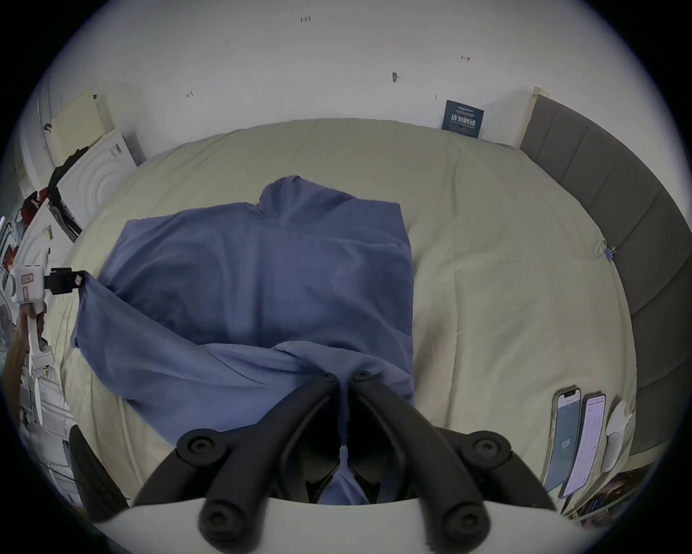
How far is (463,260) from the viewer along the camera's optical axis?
23.3 cm

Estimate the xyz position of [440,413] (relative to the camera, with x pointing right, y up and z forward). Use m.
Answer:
(0.086, -0.125, 0.148)

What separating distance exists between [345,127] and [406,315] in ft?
2.049

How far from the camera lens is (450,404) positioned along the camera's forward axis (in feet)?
0.497

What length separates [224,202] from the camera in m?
0.316

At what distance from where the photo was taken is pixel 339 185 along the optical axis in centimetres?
32.4

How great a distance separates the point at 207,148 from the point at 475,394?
0.955 metres

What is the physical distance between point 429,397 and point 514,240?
10.72 inches

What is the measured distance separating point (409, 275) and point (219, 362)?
20.1 cm

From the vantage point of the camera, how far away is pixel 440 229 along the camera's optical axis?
262 mm

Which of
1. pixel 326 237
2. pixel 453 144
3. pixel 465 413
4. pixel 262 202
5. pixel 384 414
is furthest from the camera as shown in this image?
pixel 453 144

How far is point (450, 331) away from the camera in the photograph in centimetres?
18.9

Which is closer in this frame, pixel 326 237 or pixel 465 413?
pixel 465 413

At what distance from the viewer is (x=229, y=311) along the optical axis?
0.193 metres

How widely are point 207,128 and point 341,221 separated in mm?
1103

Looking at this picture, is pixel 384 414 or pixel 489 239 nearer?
pixel 384 414

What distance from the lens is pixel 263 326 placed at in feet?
0.619

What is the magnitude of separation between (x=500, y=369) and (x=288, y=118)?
104.4cm

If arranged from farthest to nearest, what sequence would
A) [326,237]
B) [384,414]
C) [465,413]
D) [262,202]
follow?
[262,202] → [326,237] → [465,413] → [384,414]

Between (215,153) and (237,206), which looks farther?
(215,153)

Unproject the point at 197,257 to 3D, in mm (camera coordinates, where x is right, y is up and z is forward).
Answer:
(-203, 27, 231)

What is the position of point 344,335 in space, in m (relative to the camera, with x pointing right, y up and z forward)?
(-0.001, -0.051, 0.174)

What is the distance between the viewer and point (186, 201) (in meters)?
0.334
